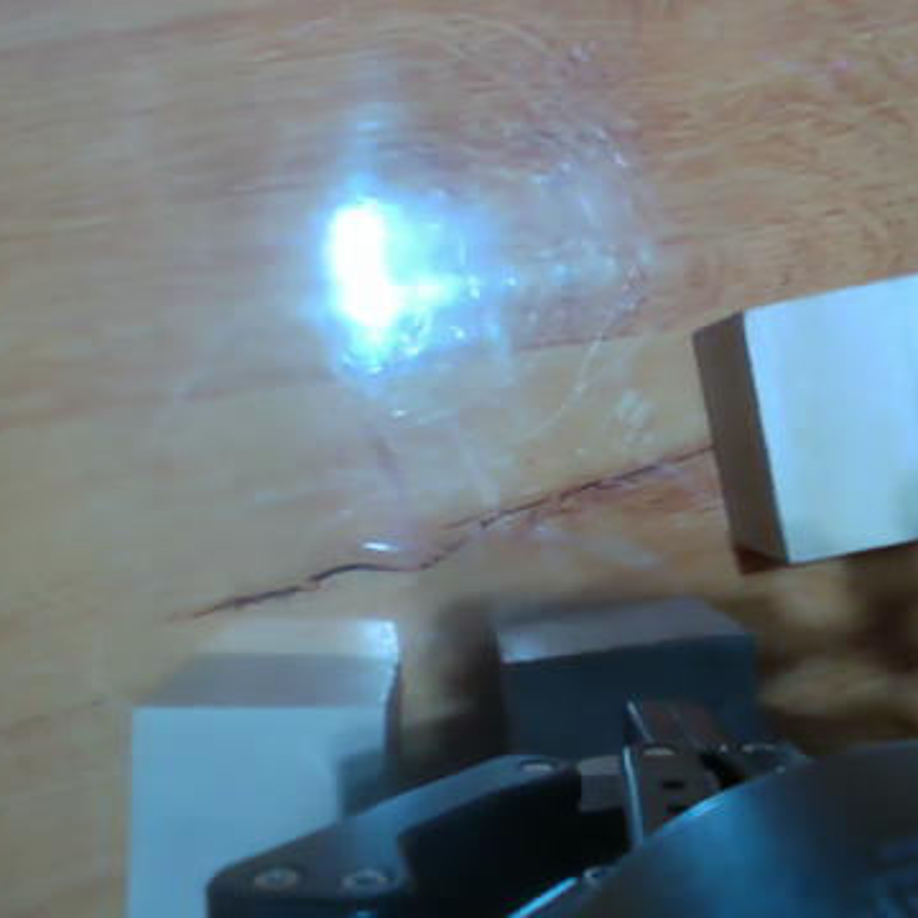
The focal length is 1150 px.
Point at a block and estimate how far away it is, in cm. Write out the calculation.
Position in the image: (858, 378)
Edge pixels: (841, 292), (891, 544)
Apparent size = √((891 - 841)² + (544 - 292)²) = 257 px
Actual size ≈ 6.0 cm
Distance from the camera = focal length × actual size / apparent size = 1150 × 6.0 / 257 = 26.8 cm
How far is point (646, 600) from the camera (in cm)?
32.4
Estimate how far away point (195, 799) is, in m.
0.262
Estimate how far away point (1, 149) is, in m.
0.316
